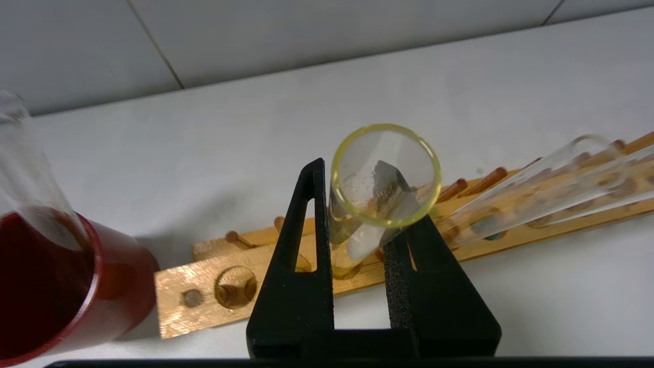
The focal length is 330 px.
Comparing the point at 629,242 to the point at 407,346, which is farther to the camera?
the point at 629,242

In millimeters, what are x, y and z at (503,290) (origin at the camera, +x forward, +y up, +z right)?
(261, -87, 143)

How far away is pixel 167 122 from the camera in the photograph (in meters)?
0.308

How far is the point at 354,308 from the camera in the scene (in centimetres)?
25.4

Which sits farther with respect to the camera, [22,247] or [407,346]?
[22,247]

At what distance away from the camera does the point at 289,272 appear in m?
0.083

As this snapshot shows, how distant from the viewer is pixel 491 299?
259mm

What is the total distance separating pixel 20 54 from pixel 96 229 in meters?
0.174

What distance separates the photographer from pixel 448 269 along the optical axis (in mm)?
81

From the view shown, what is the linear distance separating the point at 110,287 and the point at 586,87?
438mm

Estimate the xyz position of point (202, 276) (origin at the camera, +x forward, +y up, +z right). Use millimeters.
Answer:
(175, -51, -65)

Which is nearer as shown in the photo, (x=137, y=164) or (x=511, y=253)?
(x=511, y=253)

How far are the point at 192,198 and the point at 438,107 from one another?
0.240 metres

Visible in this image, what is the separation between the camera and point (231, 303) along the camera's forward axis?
17.5cm

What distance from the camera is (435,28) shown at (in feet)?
1.069

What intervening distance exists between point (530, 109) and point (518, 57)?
2.43 inches

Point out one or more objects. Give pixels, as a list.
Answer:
- empty clear tube [20,163]

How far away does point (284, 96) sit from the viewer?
1.046 ft
